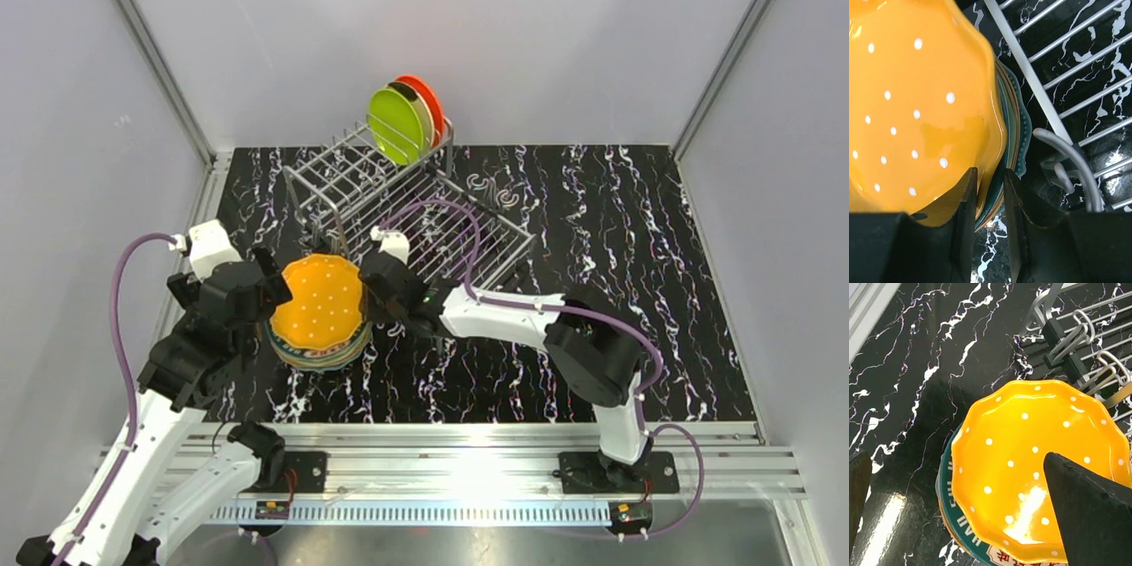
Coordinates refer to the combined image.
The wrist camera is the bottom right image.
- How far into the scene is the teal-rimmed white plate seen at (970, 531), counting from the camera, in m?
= 0.311
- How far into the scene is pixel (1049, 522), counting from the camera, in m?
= 0.324
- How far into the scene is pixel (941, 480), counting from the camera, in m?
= 0.316
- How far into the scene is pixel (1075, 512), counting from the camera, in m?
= 0.116
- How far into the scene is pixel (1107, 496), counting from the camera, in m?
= 0.093
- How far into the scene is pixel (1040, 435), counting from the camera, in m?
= 0.342
